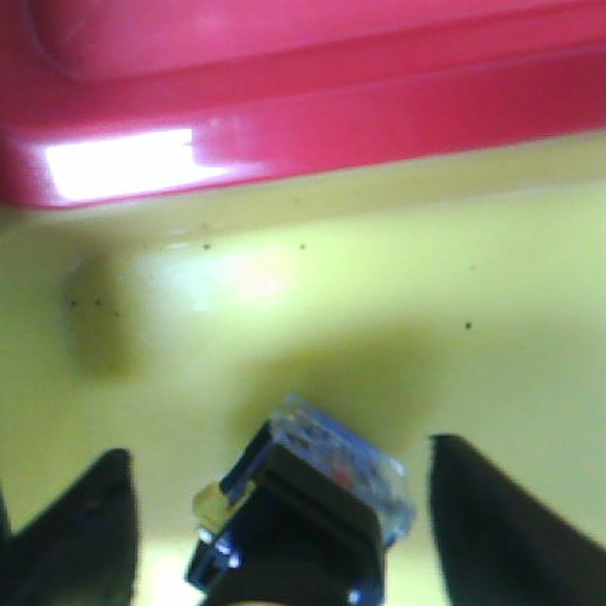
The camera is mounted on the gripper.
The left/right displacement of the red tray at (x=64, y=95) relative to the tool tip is 44 mm left.
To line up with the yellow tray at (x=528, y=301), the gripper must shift right.
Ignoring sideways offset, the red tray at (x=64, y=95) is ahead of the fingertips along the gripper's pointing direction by 44 mm.
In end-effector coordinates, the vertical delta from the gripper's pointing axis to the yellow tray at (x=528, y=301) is 18 mm up.
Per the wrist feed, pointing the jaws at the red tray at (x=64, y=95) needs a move up.
